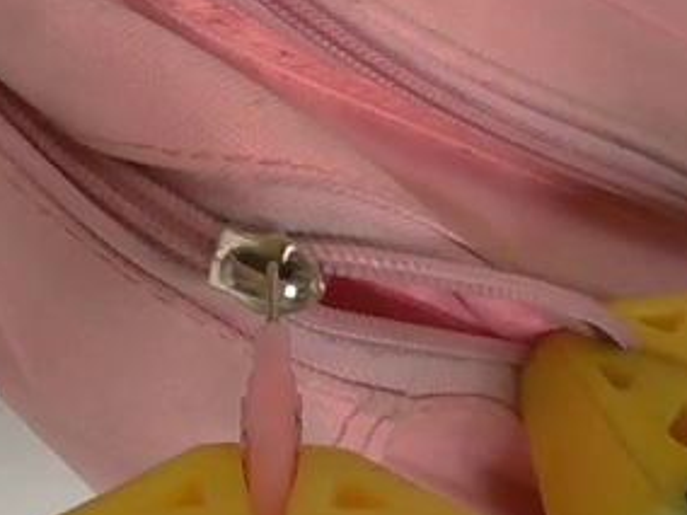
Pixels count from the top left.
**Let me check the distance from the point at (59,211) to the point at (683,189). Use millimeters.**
122

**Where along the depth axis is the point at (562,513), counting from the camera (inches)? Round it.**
5

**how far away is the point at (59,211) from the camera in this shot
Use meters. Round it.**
0.12

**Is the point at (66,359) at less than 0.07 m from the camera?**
no

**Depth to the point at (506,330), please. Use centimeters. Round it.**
14

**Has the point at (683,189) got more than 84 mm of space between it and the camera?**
yes

